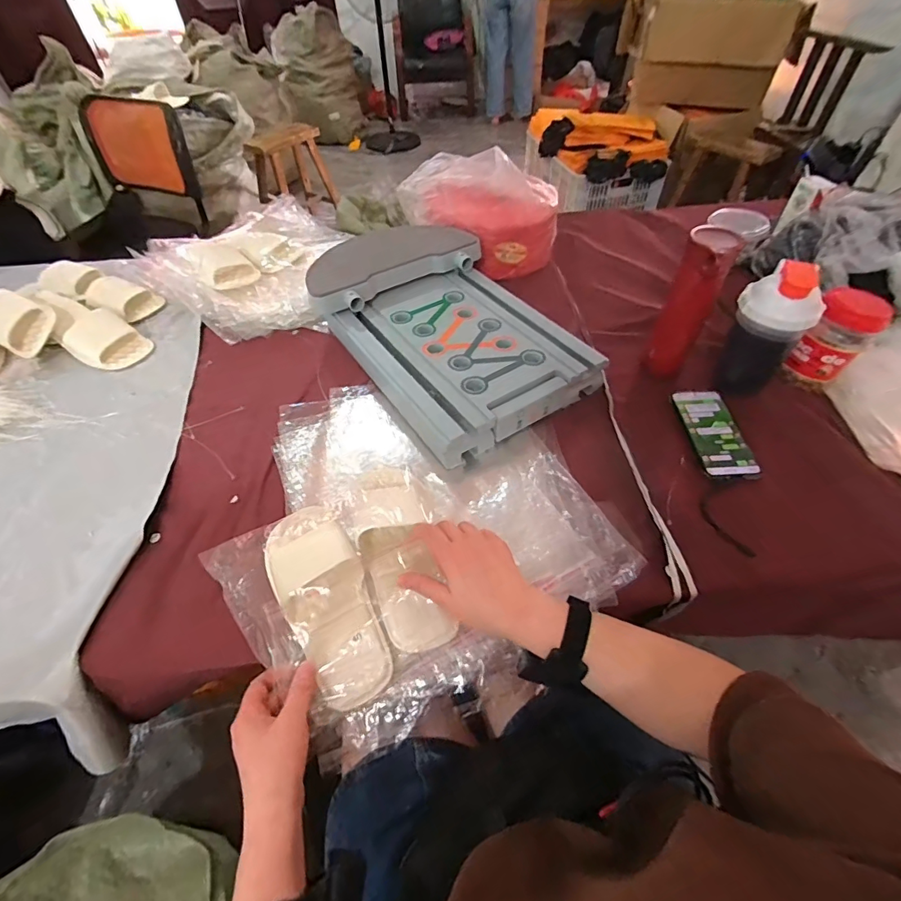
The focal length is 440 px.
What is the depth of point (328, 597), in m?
0.454
